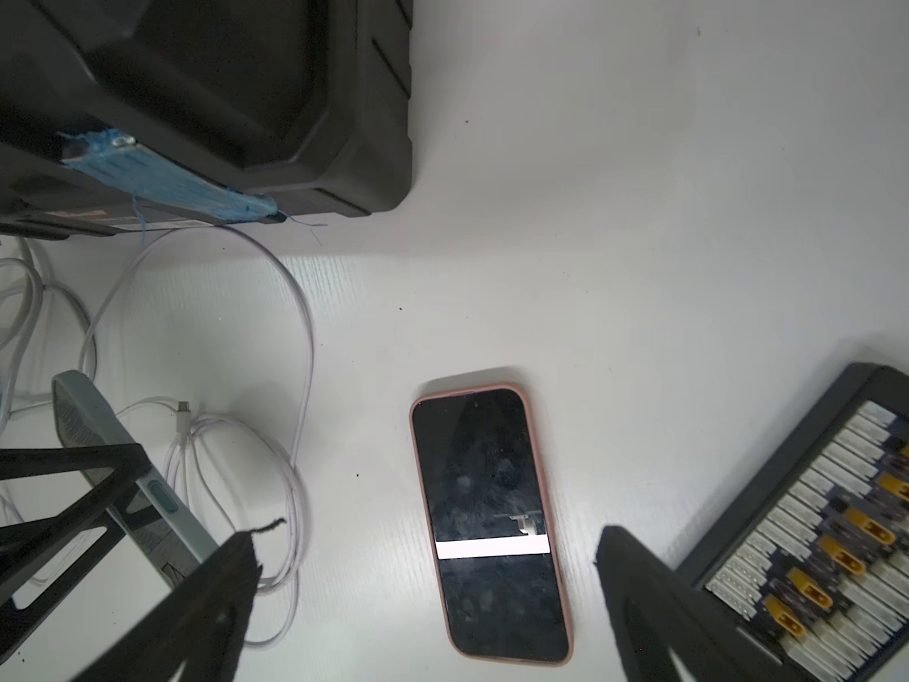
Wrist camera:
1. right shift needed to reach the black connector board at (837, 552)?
yes
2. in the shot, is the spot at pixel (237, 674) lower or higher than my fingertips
In the shot, the spot at pixel (237, 674) appears lower than the fingertips.
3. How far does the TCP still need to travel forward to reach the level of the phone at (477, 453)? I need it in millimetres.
112 millimetres ahead.
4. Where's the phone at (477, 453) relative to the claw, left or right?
Right, I think.
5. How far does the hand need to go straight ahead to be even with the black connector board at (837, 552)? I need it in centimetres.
The black connector board at (837, 552): 4.7 centimetres.
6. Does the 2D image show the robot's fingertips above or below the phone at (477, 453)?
In the 2D image, the robot's fingertips are below the phone at (477, 453).
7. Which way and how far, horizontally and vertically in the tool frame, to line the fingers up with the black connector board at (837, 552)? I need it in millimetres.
The gripper should go 176 millimetres right and 62 millimetres down.
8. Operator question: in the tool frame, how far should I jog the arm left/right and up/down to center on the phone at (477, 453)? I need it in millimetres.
The alignment correction needed for the phone at (477, 453) in the end effector's frame is 30 millimetres right and 70 millimetres down.
